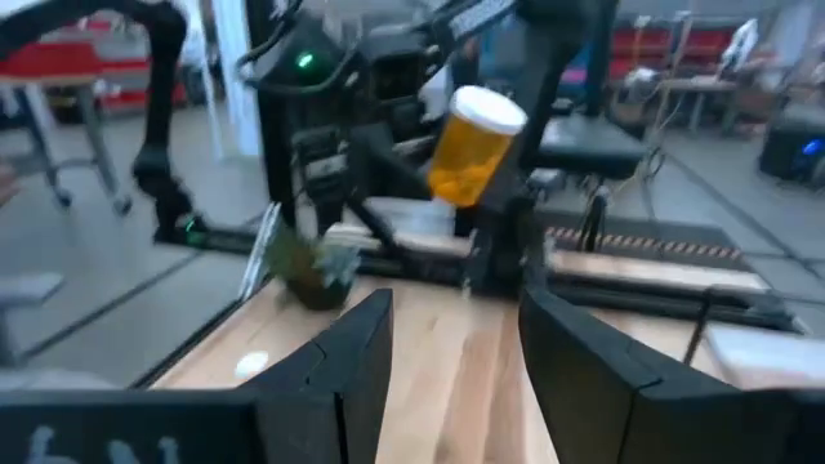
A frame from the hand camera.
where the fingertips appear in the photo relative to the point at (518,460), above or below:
Above
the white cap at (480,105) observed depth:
10.6 in
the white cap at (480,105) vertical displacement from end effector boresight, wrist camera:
1.5 in up
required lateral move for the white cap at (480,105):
Right
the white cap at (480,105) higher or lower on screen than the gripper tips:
Higher
